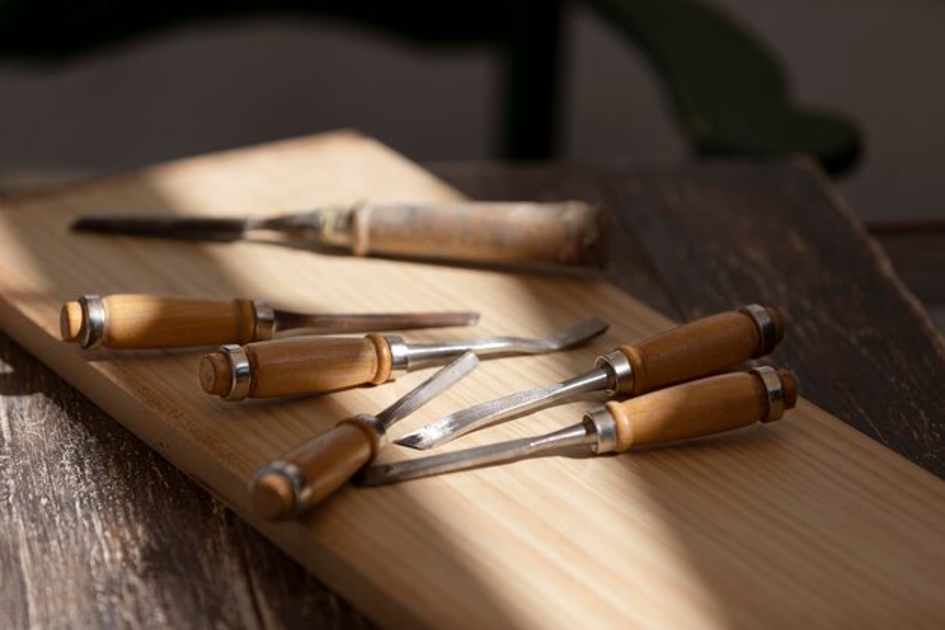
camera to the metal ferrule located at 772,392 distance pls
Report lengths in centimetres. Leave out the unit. 101.7
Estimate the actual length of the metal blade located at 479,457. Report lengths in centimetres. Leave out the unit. 10.0
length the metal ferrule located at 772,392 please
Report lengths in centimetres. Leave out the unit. 2.3
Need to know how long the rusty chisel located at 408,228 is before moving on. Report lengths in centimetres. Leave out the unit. 26.8
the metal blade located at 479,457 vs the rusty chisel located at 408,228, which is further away rusty chisel
